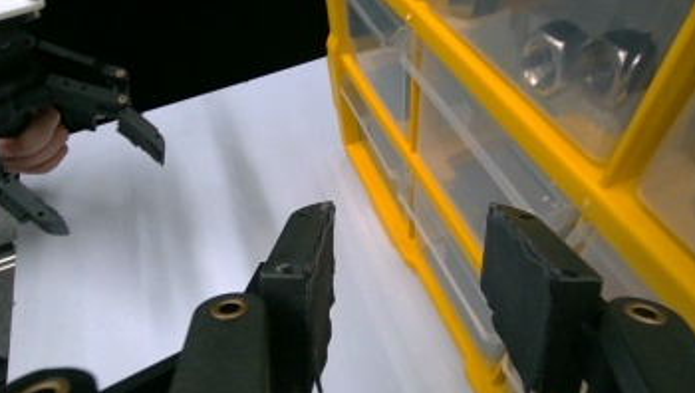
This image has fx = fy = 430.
**Verify: point (195, 78) has smaller depth from the camera than point (477, 68).**
No.

**depth from camera for point (421, 126)
Measure in cm. Digits only.**
24.3

**I'd like the distance from the camera to point (92, 310). Measure in cm. Digits only.**
35.6

**Looking at this photo, what's the depth of point (267, 207)? Measure in cm. Digits only.**
40.9

**Need depth of point (380, 155) from the camera. Measure in cm. Digits only.**
30.3

**Please report the distance between the lens and point (469, 193). Measure in cm. Digits only.**
21.4

